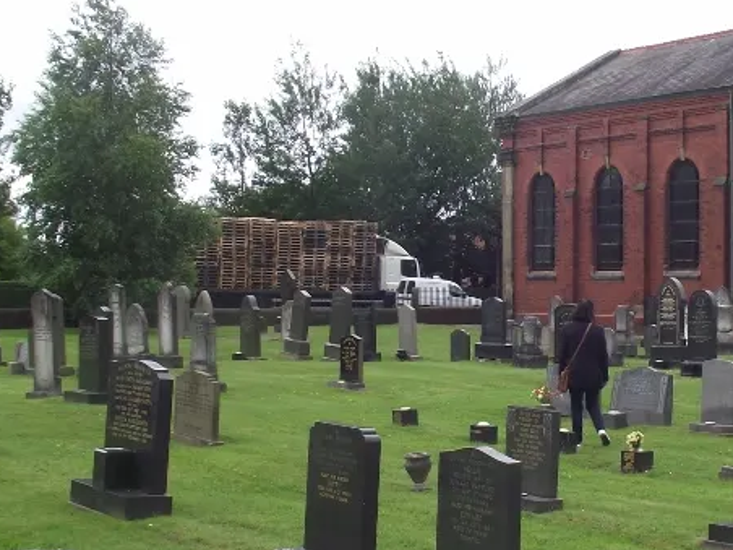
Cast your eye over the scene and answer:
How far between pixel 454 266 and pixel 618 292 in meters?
24.4

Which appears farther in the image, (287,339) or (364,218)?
(364,218)

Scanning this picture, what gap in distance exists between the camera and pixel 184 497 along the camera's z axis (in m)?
12.3

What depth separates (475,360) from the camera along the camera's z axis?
96.1 ft

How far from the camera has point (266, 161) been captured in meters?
71.4

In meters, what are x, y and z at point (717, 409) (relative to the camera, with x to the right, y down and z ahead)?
(4.58, 1.77, 16.87)

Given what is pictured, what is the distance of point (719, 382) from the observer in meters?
16.9

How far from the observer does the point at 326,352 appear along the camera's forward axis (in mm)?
28678

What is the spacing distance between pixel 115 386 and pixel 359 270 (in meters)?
40.8

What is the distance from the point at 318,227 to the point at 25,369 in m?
29.3

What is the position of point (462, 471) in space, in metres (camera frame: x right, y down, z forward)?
(0.62, 1.25, 8.40)

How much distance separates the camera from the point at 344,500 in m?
9.19

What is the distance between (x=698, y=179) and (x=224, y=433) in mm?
27338

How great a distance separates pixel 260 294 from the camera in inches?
1971

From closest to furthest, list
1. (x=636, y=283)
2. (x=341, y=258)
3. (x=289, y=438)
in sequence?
(x=289, y=438), (x=636, y=283), (x=341, y=258)

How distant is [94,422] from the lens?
57.7 feet

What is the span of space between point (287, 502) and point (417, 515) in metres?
1.26

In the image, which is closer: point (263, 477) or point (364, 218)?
point (263, 477)

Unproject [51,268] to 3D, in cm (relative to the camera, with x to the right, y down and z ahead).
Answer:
(-761, -16, 3330)

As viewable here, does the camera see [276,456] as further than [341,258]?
No

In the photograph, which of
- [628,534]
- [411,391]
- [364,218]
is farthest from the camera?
[364,218]

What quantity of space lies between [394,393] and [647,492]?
969 centimetres

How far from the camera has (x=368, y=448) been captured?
904 cm
